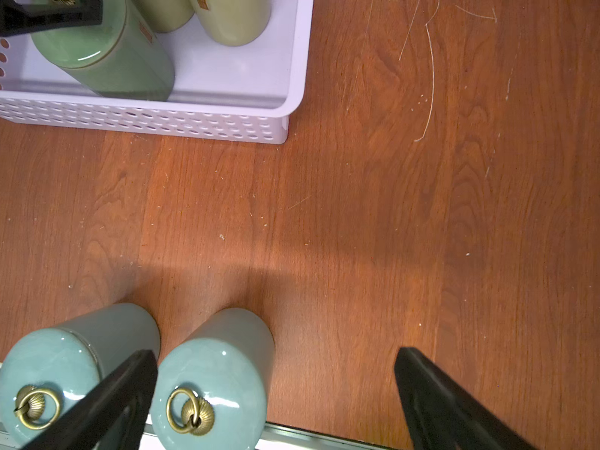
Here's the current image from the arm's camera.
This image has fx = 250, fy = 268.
gripper-closest of the pale blue tea canister at x=62, y=358 and the green canister at x=112, y=55: the pale blue tea canister
gripper aim correction toward the basket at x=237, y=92: left 4 cm / up 8 cm
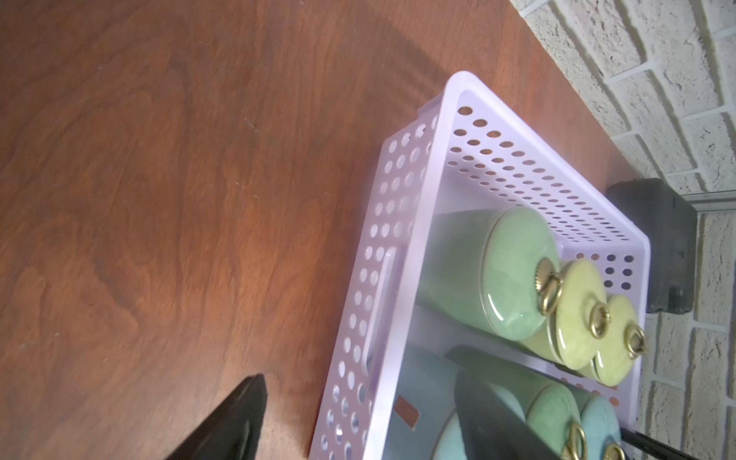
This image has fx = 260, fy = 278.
gripper aim correction toward the green canister at x=487, y=248: right 7 cm / up 2 cm
